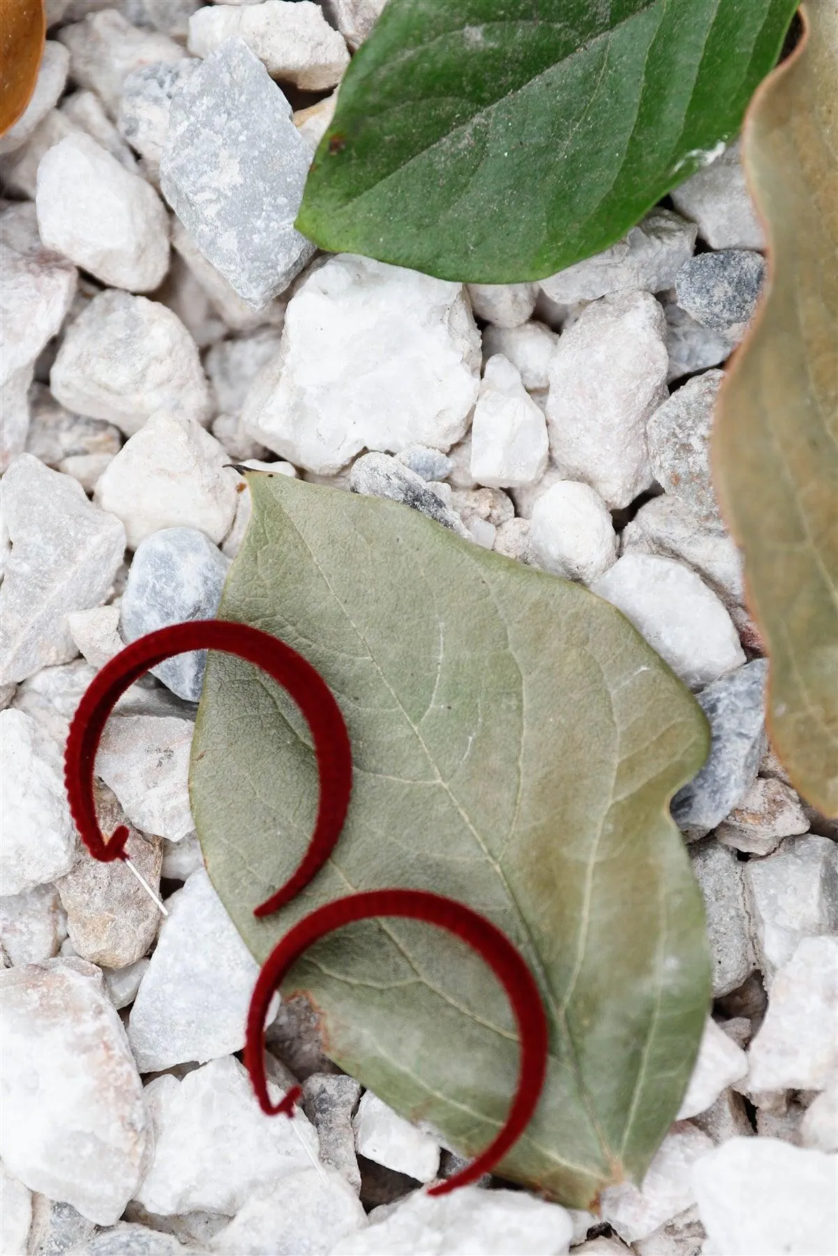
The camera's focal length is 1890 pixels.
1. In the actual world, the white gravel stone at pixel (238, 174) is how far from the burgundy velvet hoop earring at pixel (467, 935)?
13.1 cm
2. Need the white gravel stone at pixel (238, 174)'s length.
4.4 cm
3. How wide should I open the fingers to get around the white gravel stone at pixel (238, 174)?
2.5 cm
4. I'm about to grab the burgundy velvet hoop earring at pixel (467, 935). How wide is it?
4.2 cm
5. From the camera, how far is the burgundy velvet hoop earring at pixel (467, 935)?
27.1 cm
